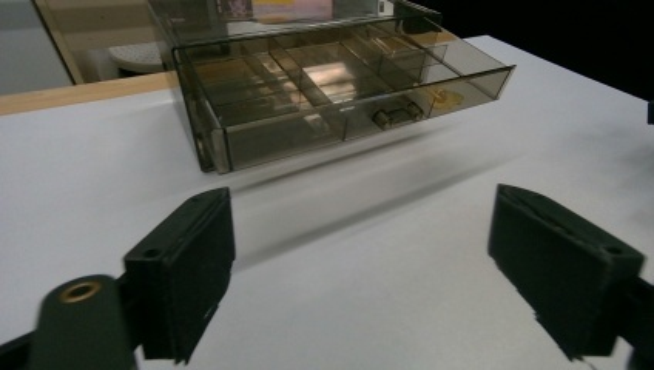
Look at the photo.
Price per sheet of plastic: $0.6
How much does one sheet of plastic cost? $0.6
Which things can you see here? gripper jaws, white table, transparent organizer, open drawer
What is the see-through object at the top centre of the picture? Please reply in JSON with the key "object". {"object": "organizer with an open drawer"}
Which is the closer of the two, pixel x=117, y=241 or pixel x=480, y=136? Pixel x=117, y=241
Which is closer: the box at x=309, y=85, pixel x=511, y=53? The box at x=309, y=85
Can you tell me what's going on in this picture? A robot gripper's two dark jaws are open over a white table, facing a smoky see-through organizer with its drawer pulled out.
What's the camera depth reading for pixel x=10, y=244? 22.1 centimetres
